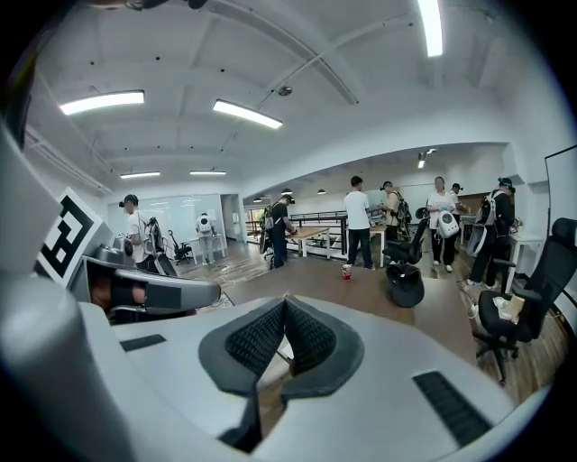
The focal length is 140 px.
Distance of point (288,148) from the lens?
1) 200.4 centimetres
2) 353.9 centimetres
2

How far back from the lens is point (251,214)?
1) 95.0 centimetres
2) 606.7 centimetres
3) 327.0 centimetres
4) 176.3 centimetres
2

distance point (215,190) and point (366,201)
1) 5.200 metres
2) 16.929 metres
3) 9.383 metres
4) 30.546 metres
1

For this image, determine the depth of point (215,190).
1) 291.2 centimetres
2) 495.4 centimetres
2

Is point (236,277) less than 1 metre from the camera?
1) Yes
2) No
2

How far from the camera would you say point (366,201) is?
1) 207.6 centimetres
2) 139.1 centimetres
1

